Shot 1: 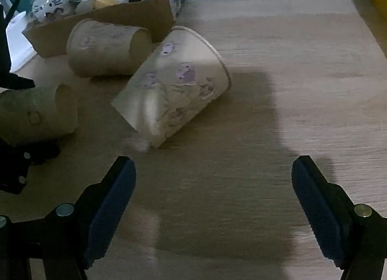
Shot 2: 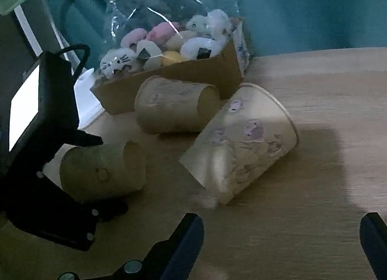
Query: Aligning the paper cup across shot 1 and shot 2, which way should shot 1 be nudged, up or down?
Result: Down.
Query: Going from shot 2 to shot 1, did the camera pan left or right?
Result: Right.
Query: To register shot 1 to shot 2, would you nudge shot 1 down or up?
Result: Down.
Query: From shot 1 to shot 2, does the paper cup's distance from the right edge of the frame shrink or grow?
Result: Shrink.
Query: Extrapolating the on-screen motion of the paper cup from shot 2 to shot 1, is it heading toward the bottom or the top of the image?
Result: The top.
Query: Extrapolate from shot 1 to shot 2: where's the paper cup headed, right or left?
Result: Right.
